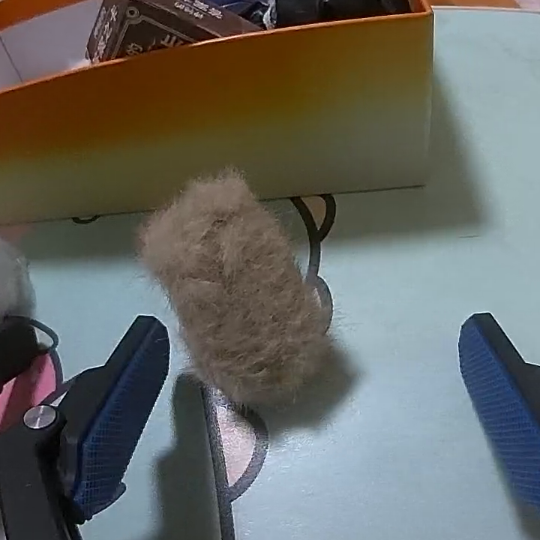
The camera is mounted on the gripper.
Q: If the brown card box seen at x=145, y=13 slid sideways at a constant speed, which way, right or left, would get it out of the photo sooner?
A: left
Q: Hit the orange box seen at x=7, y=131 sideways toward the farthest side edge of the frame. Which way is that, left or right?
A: right
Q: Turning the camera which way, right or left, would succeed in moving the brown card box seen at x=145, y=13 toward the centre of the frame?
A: left
